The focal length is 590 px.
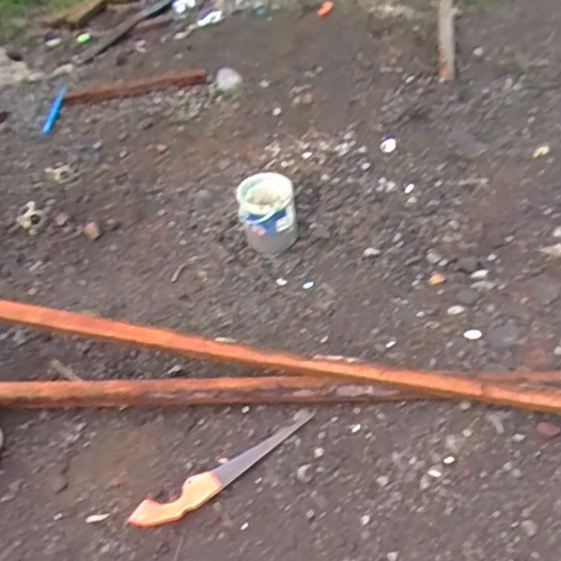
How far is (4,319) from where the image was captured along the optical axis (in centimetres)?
176.8

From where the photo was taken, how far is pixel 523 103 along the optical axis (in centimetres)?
216.3

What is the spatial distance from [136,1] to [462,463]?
82.36 inches

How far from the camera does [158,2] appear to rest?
2.503 metres

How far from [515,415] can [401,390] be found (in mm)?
272

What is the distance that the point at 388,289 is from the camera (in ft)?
5.773

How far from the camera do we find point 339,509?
1.353 m

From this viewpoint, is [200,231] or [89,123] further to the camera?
[89,123]

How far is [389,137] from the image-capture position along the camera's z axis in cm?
213.1

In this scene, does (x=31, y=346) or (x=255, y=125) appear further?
(x=255, y=125)

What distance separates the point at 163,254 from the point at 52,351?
0.477m

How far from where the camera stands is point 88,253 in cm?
205.4

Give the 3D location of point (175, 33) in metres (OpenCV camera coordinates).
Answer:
(-0.446, -1.048, 2.524)

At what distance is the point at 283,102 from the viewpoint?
2292 millimetres

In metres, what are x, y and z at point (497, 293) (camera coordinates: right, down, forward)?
(0.603, 0.037, 1.652)

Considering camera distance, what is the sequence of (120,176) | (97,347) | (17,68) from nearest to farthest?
(97,347)
(120,176)
(17,68)

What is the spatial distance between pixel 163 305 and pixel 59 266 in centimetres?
47.3

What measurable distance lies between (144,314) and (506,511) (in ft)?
3.606

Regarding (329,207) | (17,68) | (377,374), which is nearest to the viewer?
(377,374)

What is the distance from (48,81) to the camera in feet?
8.303

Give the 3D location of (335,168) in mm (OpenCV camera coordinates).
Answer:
(191, -392, 2084)

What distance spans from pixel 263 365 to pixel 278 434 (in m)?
0.192

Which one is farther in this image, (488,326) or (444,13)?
(444,13)
